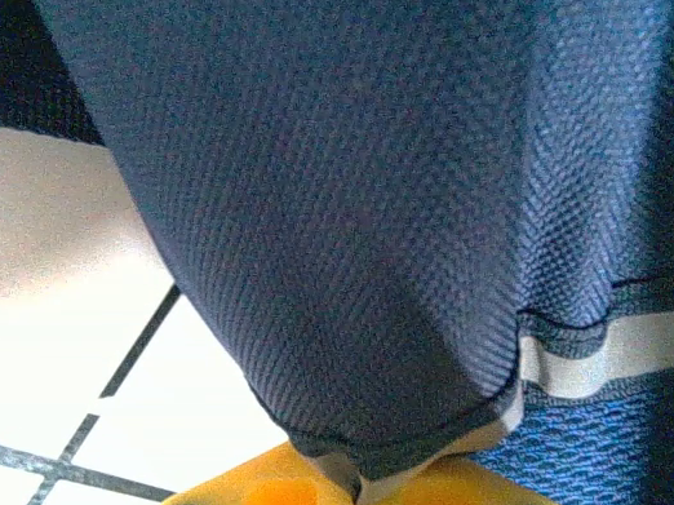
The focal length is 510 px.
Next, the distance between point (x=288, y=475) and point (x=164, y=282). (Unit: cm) ~6.4 cm
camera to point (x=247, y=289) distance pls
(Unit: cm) ~6.1 cm
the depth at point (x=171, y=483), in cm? ~13.3 cm
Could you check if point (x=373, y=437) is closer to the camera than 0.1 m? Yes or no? Yes
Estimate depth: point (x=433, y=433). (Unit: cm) ~6.3 cm
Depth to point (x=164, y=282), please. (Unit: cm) ~12.0 cm
